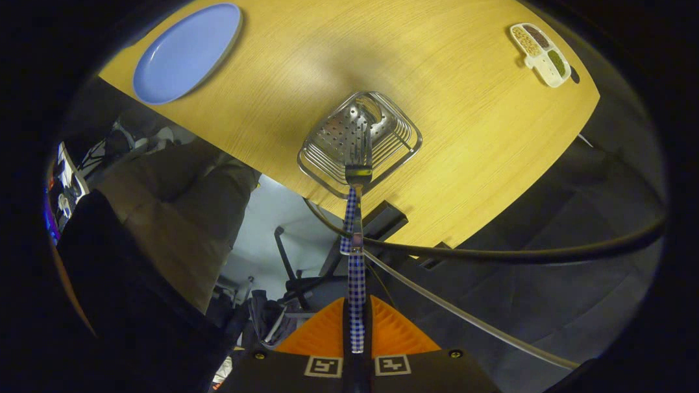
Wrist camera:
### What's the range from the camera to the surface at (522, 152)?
Depth: 28.0 cm.

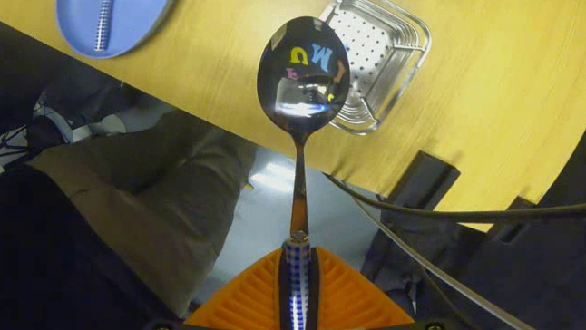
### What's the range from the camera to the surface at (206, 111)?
Depth: 32.6 cm.

